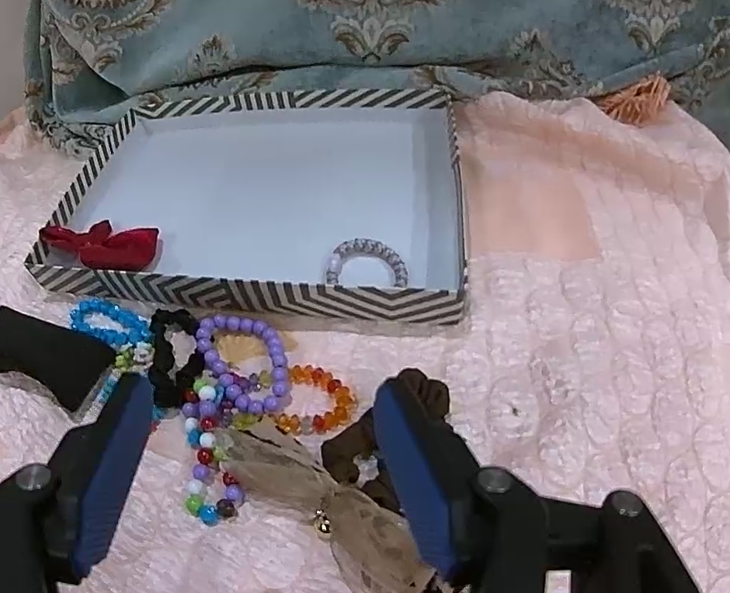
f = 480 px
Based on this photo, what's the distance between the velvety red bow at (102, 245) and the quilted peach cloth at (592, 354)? 35.3 centimetres
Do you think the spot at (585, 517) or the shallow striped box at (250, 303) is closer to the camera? the spot at (585, 517)
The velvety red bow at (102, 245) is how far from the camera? 32.5 centimetres
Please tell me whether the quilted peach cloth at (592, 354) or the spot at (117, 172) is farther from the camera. the spot at (117, 172)
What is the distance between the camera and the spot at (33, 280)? 33.6 centimetres
